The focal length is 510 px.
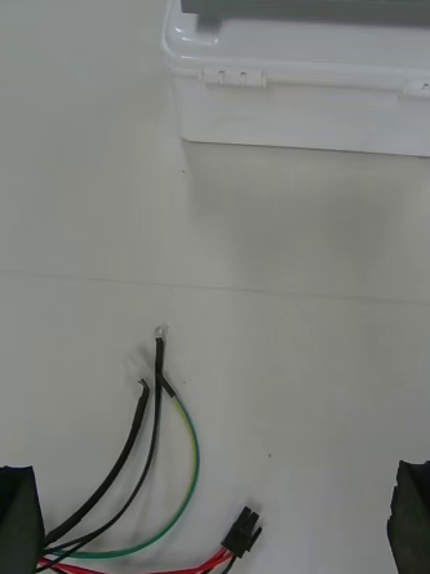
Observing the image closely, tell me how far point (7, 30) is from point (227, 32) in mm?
309

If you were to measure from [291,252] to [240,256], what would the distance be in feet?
0.130

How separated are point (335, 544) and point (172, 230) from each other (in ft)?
0.803

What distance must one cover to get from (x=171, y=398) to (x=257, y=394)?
5.8 centimetres

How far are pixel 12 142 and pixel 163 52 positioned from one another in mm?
177

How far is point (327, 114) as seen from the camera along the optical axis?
1.282 ft

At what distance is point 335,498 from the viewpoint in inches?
12.56

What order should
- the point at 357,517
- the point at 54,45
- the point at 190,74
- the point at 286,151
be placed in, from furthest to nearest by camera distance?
the point at 54,45 → the point at 286,151 → the point at 190,74 → the point at 357,517

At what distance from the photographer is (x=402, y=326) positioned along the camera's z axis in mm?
367

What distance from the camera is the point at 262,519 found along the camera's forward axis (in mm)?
315

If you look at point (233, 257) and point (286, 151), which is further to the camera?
point (286, 151)

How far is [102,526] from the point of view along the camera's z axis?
1.033 ft

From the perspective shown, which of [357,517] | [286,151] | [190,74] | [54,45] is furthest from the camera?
[54,45]

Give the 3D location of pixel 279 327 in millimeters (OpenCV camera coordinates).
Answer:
(47, 29, 369)

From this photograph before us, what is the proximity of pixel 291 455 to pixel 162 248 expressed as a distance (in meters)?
0.178

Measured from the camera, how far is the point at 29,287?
1.266ft

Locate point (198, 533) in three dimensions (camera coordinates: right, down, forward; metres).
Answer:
(-0.010, 0.147, 0.313)

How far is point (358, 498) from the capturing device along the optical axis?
31.9 centimetres

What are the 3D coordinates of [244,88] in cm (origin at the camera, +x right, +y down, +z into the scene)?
(2.2, -14.9, 36.9)

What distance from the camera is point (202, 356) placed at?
0.361 meters

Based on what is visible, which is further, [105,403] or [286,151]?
[286,151]

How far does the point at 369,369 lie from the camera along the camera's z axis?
1.162 ft
